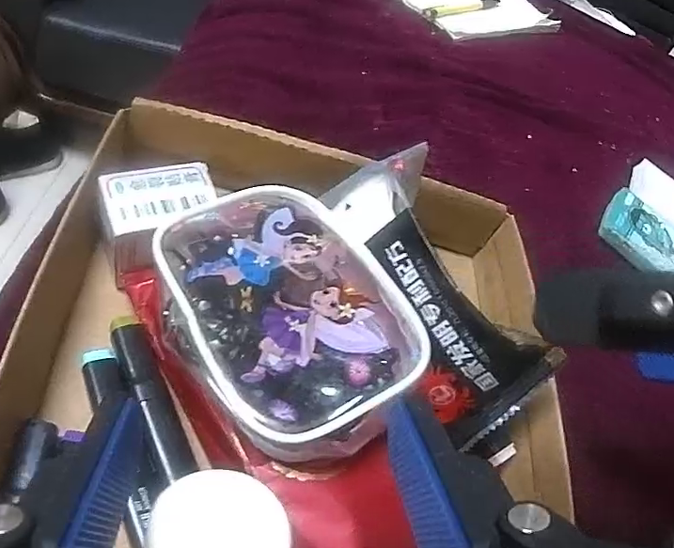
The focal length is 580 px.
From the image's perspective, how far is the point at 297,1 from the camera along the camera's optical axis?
17.45 inches

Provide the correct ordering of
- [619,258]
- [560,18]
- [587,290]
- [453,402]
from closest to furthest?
[587,290] → [453,402] → [619,258] → [560,18]

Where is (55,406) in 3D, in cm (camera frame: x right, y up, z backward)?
(-10.4, -5.1, -19.5)

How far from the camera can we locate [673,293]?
4.66 inches

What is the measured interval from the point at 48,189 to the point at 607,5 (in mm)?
1541

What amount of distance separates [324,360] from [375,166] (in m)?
0.100

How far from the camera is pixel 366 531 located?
180 mm

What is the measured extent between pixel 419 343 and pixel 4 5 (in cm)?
121.3

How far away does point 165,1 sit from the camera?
108.2 centimetres

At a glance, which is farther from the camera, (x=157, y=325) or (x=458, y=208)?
(x=458, y=208)

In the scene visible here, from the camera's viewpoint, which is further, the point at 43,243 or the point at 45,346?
the point at 43,243

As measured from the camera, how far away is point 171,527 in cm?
11.7

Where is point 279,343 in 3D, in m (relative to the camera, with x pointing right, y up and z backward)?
(-0.018, -0.022, -0.180)

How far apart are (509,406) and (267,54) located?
0.287 metres

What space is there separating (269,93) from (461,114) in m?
0.150

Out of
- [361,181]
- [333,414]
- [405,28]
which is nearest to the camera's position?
[333,414]

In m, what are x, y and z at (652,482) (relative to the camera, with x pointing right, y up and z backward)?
(0.174, -0.113, -0.267)

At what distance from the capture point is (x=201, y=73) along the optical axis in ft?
1.151

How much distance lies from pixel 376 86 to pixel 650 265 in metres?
0.233

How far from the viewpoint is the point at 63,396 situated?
0.650 feet

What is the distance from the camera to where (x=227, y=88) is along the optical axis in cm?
34.6

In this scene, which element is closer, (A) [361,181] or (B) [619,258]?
(A) [361,181]

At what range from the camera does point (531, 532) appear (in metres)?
0.077
